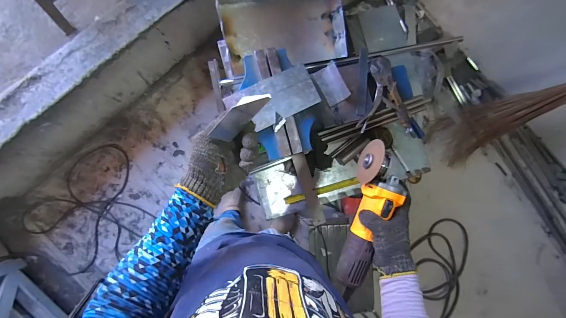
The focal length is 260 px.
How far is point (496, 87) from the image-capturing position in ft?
4.990

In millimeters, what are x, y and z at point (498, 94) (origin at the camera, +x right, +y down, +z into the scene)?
(1258, -379, 1521)

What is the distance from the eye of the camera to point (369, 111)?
69.7 centimetres

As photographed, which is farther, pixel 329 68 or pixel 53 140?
pixel 53 140

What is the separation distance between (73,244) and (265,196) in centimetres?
104.3

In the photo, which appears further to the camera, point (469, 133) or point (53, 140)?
point (469, 133)

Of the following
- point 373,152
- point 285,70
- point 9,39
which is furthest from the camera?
point 9,39

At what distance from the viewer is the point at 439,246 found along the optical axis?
146.8cm

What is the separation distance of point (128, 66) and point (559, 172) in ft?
8.180

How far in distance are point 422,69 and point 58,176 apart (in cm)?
192.8

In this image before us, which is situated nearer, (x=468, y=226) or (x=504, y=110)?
(x=504, y=110)

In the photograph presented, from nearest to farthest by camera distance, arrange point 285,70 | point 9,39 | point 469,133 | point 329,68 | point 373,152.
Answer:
1. point 373,152
2. point 285,70
3. point 329,68
4. point 9,39
5. point 469,133

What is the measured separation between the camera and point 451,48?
144.6 centimetres

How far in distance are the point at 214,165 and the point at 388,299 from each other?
36.9cm

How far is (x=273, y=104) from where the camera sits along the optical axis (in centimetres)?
59.5

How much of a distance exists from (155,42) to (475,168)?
1790 millimetres

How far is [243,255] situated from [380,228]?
242 millimetres

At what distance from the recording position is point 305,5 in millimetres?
825

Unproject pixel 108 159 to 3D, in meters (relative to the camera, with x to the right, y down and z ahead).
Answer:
(-0.847, 0.003, 1.261)

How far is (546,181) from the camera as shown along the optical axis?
1.597 m

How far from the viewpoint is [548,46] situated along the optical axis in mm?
1231

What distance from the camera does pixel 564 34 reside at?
1163 millimetres

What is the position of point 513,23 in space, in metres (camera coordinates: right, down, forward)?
(1.163, -0.683, 1.312)
